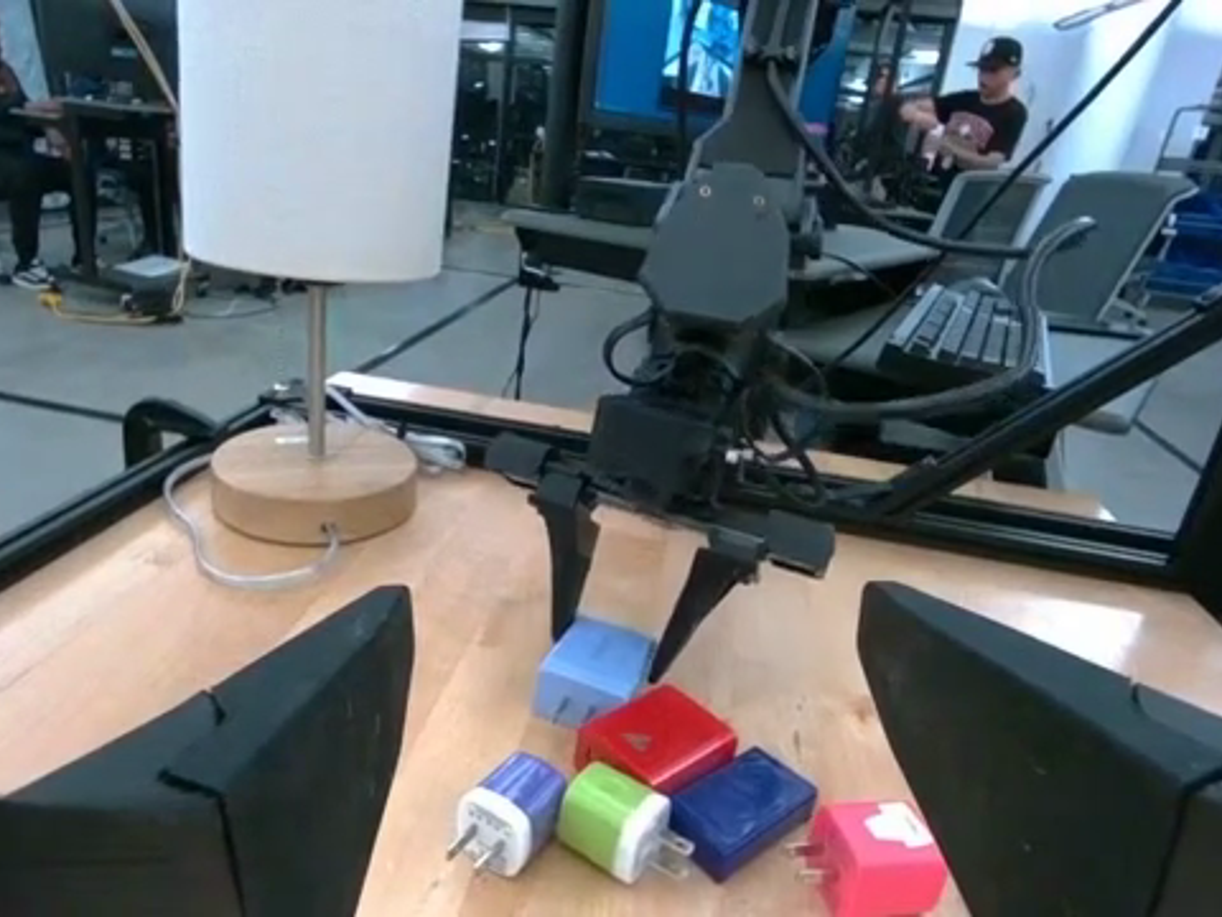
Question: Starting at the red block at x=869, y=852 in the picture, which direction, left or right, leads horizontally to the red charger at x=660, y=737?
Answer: Left

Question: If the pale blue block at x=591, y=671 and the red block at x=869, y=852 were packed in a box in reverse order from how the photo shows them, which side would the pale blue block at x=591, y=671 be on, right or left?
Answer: Right

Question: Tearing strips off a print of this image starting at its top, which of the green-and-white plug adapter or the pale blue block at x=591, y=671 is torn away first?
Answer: The pale blue block

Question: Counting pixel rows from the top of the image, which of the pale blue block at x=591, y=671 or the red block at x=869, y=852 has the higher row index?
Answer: The red block

